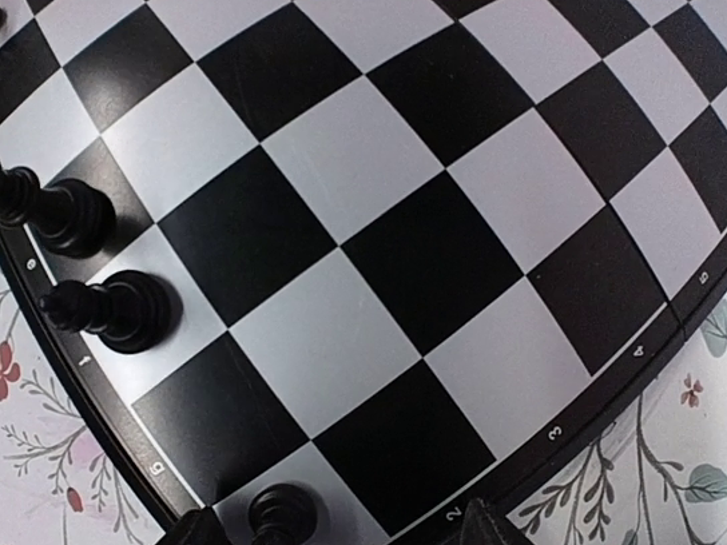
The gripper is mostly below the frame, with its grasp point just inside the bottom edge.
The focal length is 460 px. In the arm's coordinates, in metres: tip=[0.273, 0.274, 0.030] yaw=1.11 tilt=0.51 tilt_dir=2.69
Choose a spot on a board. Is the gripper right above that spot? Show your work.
Board: at (440, 213)
Where the gripper would land: (339, 521)
Offset right in the picture ≈ 0.026 m
Offset up in the picture ≈ 0.072 m
Picture right, in the arm's axes = (cos(yaw), sin(yaw)) = (cos(1.11), sin(1.11)) = (0.445, 0.896)
Picture up, in the arm's axes = (-sin(yaw), cos(yaw)) = (-0.896, 0.445)
Move = offset right × picture right + offset up × picture up = 0.026 × (0.445, 0.896) + 0.072 × (-0.896, 0.445) = (-0.053, 0.055) m
Goal = tip + move = (0.273, 0.274) + (-0.053, 0.055) = (0.220, 0.329) m
Length of the move = √((-0.053)² + 0.055²) = 0.076 m
Lined up (within 0.02 m)? 0.076 ≥ 0.02, so no
